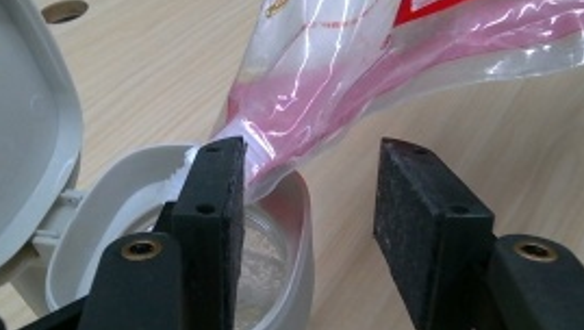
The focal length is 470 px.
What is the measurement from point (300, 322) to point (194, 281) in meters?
0.071

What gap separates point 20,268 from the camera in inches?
5.57

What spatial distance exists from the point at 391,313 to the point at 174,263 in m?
0.182

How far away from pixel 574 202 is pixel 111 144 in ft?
0.959

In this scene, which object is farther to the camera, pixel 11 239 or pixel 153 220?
pixel 153 220

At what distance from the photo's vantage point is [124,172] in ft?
0.537

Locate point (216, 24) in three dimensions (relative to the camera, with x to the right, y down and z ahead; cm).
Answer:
(-6.9, -12.7, 43.0)

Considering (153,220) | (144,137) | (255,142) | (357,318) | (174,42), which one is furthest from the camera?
(174,42)

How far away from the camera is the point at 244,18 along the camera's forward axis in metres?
0.436

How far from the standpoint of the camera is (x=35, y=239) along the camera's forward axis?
141mm

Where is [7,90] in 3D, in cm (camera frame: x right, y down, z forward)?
(-8.6, -2.3, 14.0)

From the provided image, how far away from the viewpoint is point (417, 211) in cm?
8.7

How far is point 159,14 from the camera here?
0.447 m

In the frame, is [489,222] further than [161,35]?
No

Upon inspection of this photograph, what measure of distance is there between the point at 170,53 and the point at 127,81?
4.8 cm

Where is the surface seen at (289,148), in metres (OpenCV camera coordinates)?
(-0.001, -0.004, 0.127)

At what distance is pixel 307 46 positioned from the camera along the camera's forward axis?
136 millimetres

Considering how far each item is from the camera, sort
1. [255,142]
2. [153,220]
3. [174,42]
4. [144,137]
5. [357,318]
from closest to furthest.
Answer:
[255,142], [153,220], [357,318], [144,137], [174,42]

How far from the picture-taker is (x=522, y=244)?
3.02 inches

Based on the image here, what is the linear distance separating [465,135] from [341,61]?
212 millimetres

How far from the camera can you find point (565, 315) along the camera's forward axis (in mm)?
61

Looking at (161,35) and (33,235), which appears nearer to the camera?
(33,235)

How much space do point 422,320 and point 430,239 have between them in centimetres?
1.6
